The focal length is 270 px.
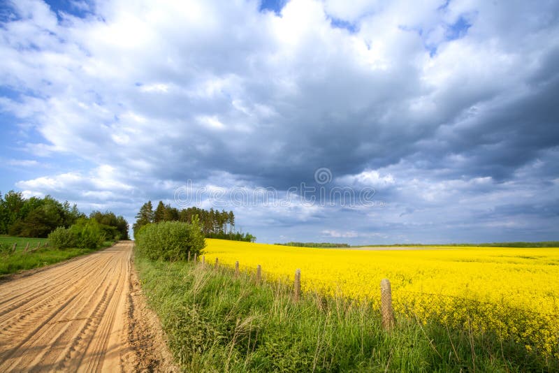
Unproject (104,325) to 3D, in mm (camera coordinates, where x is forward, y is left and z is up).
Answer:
(6449, 4130, -3289)

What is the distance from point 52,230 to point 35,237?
3296 millimetres

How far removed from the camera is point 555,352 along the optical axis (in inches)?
200

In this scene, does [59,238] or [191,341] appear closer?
[191,341]

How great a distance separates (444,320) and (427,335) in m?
1.41

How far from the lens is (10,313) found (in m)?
7.16

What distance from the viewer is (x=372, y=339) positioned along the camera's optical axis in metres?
4.35

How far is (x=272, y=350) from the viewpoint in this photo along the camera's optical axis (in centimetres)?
417

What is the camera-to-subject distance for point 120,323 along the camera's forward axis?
6668 mm

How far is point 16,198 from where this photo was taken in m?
76.6

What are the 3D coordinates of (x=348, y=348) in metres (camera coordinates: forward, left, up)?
(4.12, -1.04, -2.44)

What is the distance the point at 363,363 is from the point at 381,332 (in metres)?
0.93

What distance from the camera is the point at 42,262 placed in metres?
20.0

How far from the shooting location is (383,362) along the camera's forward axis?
3574mm

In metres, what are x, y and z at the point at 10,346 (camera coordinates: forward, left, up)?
(5.12, 5.04, -2.99)

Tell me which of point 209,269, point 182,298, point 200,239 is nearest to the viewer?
point 182,298

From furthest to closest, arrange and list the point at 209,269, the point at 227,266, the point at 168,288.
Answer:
the point at 227,266
the point at 209,269
the point at 168,288

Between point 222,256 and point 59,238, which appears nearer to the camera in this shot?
point 222,256

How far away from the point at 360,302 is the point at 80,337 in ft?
19.7

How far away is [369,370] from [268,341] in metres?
1.64

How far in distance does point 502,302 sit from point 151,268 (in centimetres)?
1472

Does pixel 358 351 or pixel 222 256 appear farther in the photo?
pixel 222 256

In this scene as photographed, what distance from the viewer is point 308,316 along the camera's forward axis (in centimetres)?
550
